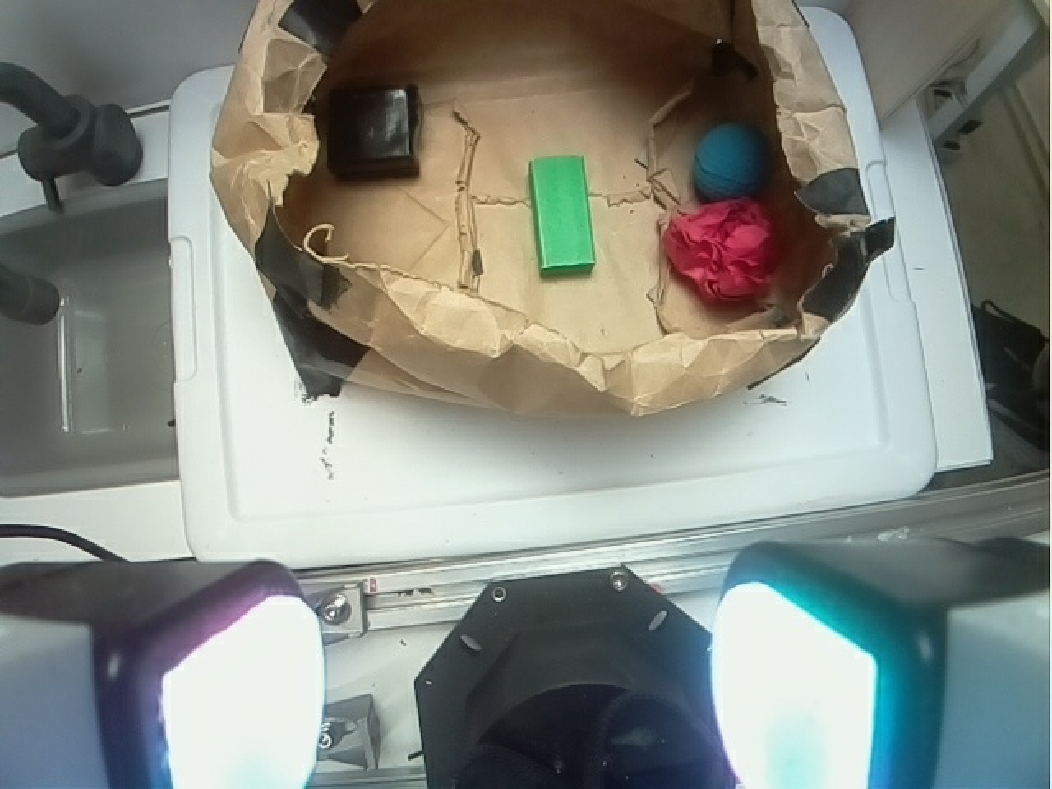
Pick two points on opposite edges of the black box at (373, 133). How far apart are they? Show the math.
True span ≈ 5.0 cm
Opposite edges: (327, 133), (418, 133)
Apparent span = 418 − 327 = 91 px
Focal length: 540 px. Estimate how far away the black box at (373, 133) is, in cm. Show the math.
Depth = focal length × true span ÷ apparent span = 540 × 5.0 ÷ 91 = 29.7 cm
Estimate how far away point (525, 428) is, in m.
0.286
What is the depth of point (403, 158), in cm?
28.6
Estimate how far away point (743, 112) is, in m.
0.278
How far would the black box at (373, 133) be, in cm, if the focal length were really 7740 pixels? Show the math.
Depth = focal length × true span ÷ apparent span = 7740 × 5.0 ÷ 91 = 425.3 cm
